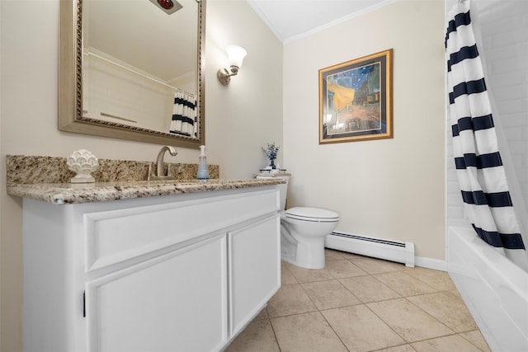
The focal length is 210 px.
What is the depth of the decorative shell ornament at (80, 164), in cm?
74.9
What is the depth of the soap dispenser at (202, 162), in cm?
116.9
